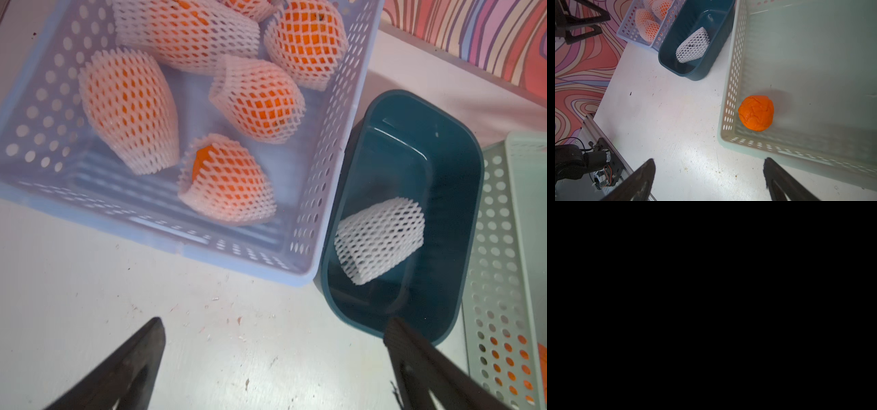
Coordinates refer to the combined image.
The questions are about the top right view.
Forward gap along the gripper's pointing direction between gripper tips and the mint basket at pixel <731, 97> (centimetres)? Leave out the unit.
14.9
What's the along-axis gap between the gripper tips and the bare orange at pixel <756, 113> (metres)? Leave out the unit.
0.109
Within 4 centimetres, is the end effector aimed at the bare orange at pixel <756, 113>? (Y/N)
N.
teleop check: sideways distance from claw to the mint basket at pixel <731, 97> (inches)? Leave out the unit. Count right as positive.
1.6
